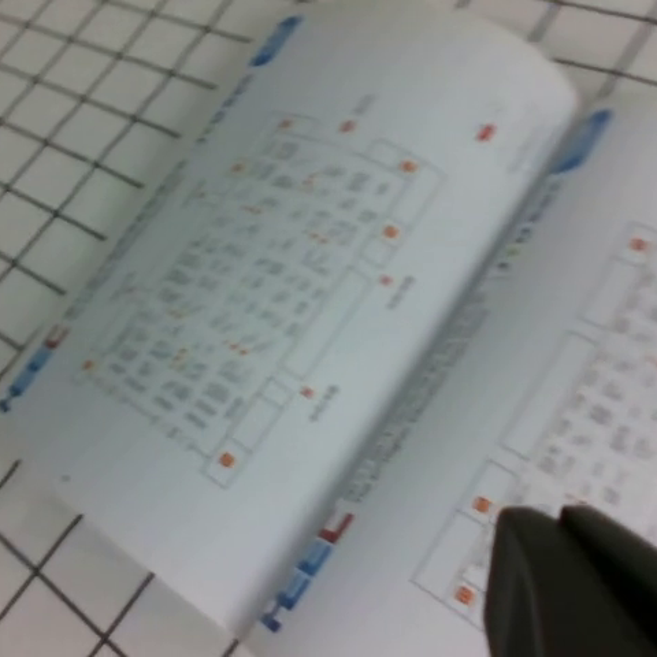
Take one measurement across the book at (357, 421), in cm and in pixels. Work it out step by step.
Real span: about 30.4 cm
Edge pixels: (208, 614), (607, 100)
Apparent span = sqrt((607 - 208)^2 + (614 - 100)^2) = 651 px
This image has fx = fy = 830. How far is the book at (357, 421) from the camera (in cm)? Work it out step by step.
Distance from the camera = focal length * real span / apparent span = 830 * 30.4 / 651 = 38.8 cm
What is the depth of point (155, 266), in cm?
44.8
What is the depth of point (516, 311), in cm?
35.5
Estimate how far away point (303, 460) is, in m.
0.364
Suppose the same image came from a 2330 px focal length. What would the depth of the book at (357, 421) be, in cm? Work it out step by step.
Distance from the camera = focal length * real span / apparent span = 2330 * 30.4 / 651 = 108.8 cm
